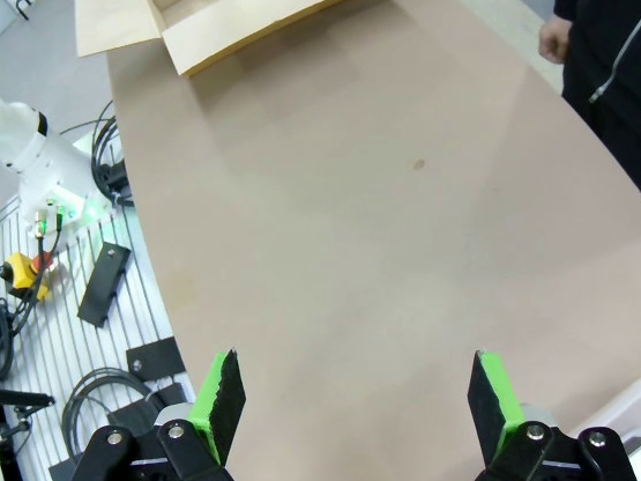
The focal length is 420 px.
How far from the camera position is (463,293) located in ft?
1.405

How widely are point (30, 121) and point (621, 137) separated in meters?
0.917

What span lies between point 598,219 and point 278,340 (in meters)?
0.399

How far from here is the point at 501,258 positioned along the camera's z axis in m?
0.432

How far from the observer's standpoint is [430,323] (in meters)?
0.424

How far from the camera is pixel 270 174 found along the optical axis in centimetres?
52.1

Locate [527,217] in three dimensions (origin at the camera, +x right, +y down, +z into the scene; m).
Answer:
(0.236, -0.026, 0.441)

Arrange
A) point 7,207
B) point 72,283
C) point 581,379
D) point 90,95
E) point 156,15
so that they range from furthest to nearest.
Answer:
point 90,95 → point 7,207 → point 72,283 → point 156,15 → point 581,379

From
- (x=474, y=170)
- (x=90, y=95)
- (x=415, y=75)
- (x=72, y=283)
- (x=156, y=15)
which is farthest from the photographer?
(x=90, y=95)

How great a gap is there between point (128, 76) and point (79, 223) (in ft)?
0.963

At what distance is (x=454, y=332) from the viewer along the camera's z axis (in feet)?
1.365

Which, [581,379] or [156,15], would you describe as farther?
[156,15]

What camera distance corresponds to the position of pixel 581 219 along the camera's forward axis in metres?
0.426

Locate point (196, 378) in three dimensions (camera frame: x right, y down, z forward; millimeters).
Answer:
(-142, 156, 447)

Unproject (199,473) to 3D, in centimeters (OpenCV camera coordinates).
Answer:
(-2.7, 5.1, 7.9)

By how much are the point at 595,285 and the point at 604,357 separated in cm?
8.3

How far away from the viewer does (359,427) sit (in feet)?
1.316

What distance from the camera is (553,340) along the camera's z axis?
391 mm

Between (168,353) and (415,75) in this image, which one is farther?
(168,353)

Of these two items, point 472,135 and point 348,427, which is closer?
point 348,427

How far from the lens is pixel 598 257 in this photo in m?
0.407

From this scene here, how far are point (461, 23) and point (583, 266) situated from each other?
397mm

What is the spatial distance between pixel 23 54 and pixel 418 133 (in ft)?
9.805
